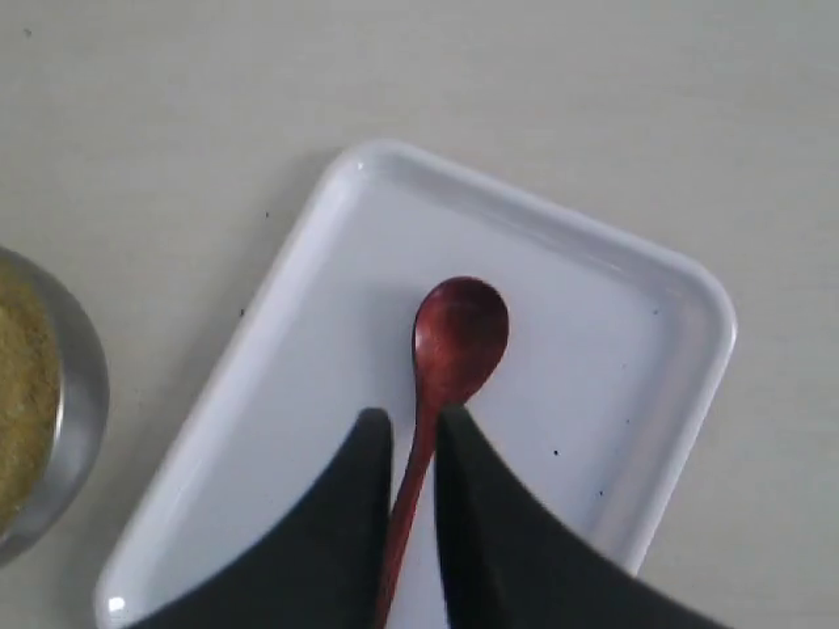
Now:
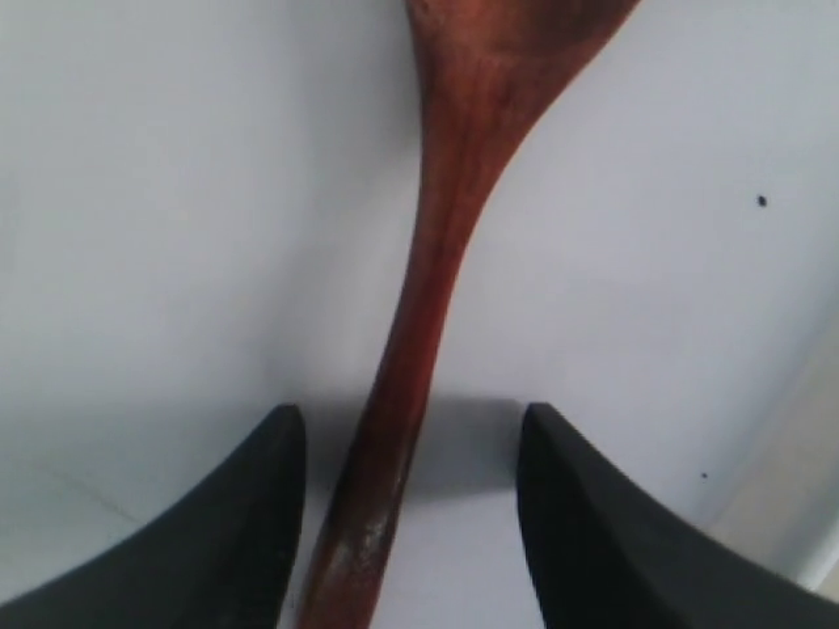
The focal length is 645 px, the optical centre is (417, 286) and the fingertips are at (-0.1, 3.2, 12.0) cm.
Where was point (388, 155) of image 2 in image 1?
[404, 419]
